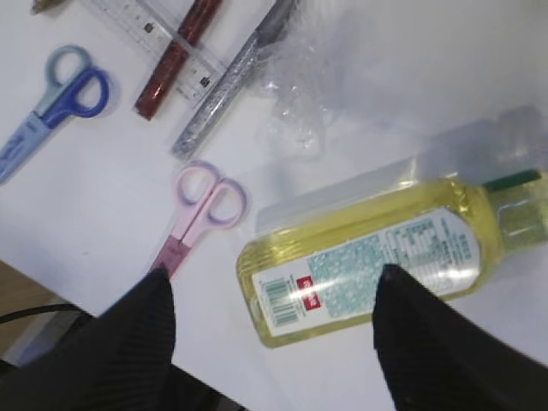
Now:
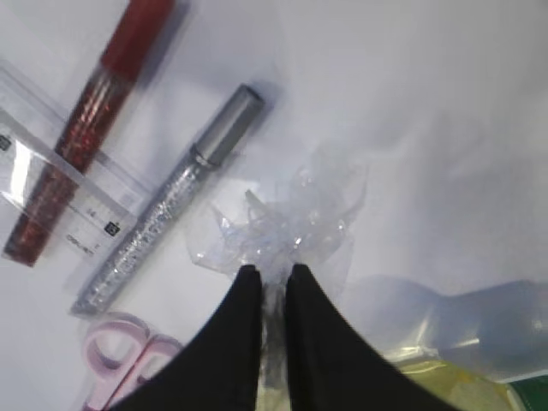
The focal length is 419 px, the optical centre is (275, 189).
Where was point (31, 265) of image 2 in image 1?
[149, 118]
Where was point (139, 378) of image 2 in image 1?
[209, 212]
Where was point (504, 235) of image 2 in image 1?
[462, 86]
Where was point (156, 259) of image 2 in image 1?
[228, 118]
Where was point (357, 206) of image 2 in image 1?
[361, 70]
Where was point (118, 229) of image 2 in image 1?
[208, 82]
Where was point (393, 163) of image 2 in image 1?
[383, 37]
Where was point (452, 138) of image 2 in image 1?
[419, 18]
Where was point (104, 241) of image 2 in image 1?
[199, 91]
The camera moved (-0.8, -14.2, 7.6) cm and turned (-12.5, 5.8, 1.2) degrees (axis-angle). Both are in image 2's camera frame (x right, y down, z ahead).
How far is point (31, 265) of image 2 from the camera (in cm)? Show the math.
In image 1: (149, 118)
Lens distortion: small
With the camera's turn undone = (149, 118) rotated by (12.5, -5.8, -1.2) degrees = (88, 17)
Disparity in y = 17 - 265 = -248 px
Pixels from centre = 17 - 189 = -172 px
Depth = (focal length · move down - pixels from centre · move ahead) / disparity = (419 · (-14.2) - (-172) · 7.6) / (-248) = (-5949.8 - (-1307.2)) / (-248) = -4642.6 / (-248) = 18.7 cm
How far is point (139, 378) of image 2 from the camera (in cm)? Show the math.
In image 1: (209, 212)
Lens distortion: small
With the camera's turn undone = (209, 212) rotated by (12.5, -5.8, -1.2) degrees = (163, 121)
Disparity in y = 121 - 378 = -257 px
Pixels from centre = 121 - 189 = -68 px
Depth = (focal length · move down - pixels from centre · move ahead) / disparity = (419 · (-14.2) - (-68) · 7.6) / (-257) = (-5949.8 - (-516.8)) / (-257) = -5433 / (-257) = 21.1 cm
